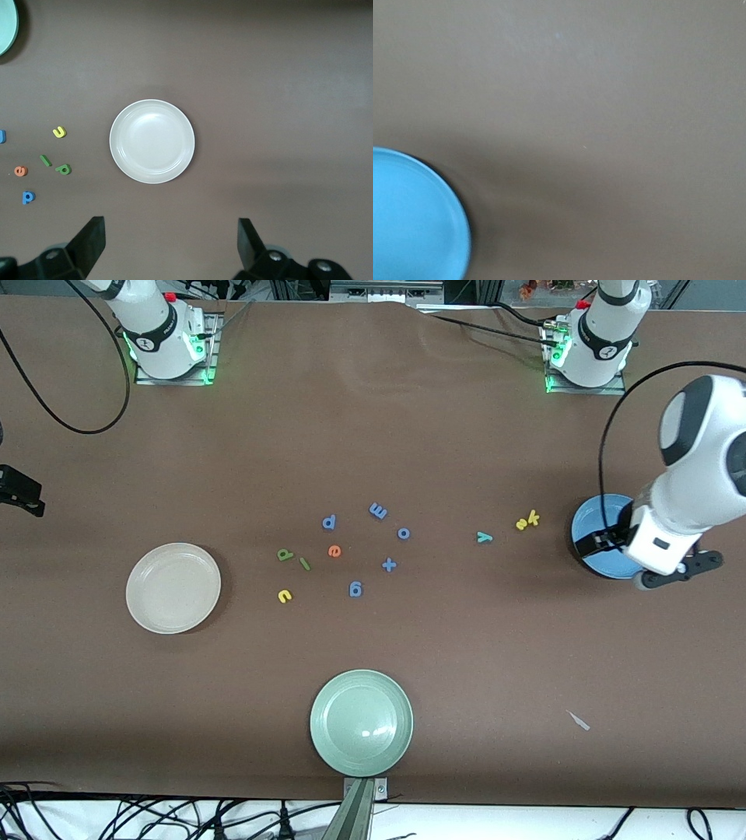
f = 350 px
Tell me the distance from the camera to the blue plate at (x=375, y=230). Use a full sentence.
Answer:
The blue plate at (x=375, y=230) is at a depth of 0.363 m.
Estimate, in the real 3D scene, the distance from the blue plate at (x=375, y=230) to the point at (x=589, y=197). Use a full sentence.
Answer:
Measured point to point, the blue plate at (x=375, y=230) and the point at (x=589, y=197) are 0.242 m apart.
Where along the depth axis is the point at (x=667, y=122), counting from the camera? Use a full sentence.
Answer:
The distance from the camera to the point at (x=667, y=122) is 0.379 m.
